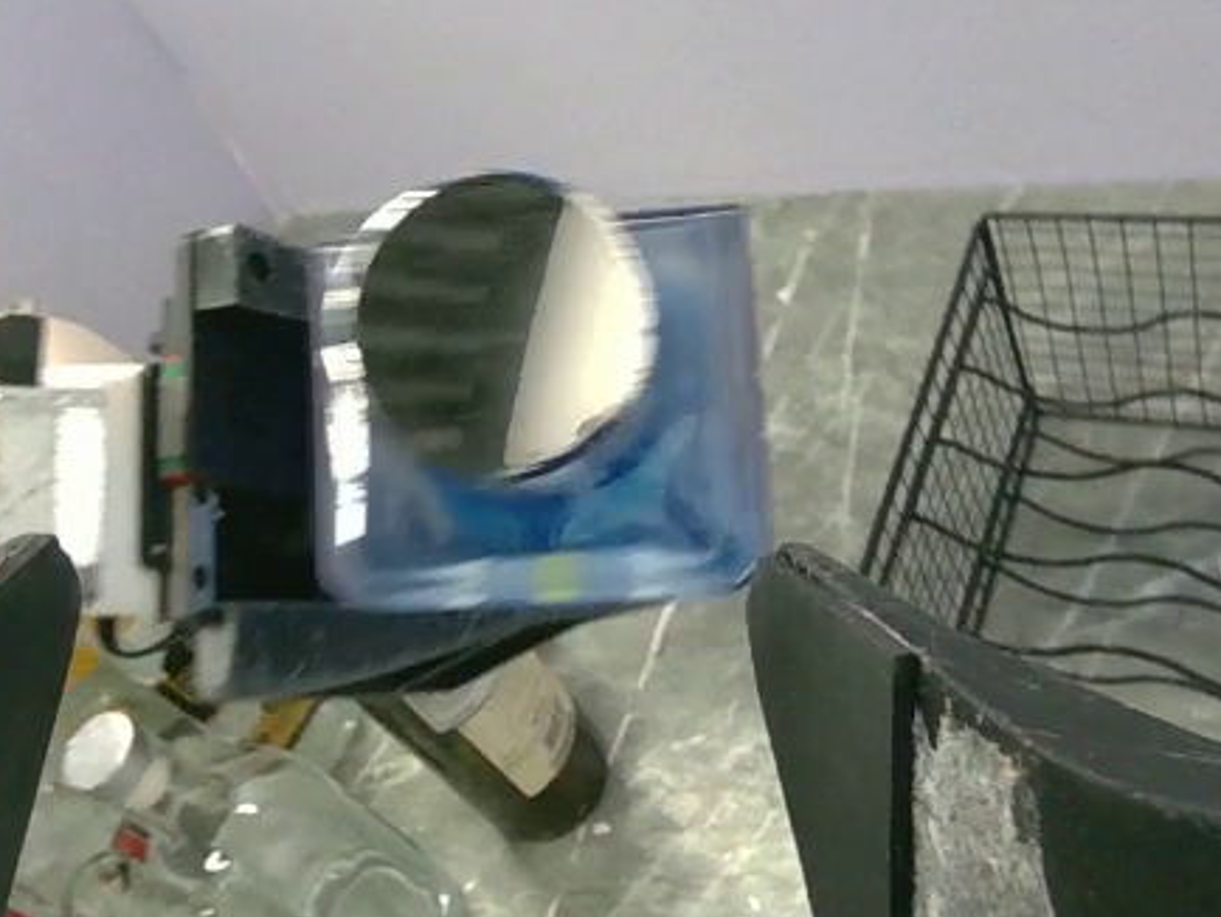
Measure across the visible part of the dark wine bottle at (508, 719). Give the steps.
Real size ~ 7.3 cm
Endpoints: (450, 786), (552, 670)
Size in the image = sqrt((552 - 450)**2 + (786 - 670)**2) = 154 px
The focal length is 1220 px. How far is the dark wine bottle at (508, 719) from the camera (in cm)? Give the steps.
Distance from the camera = focal length * real size / size in the image = 1220 * 7.3 / 154 = 57.8 cm
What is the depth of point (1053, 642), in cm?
56.8
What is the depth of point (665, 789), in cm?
61.2
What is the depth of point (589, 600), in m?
0.232
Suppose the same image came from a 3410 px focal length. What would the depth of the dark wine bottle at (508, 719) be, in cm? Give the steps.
Distance from the camera = focal length * real size / size in the image = 3410 * 7.3 / 154 = 161.6 cm
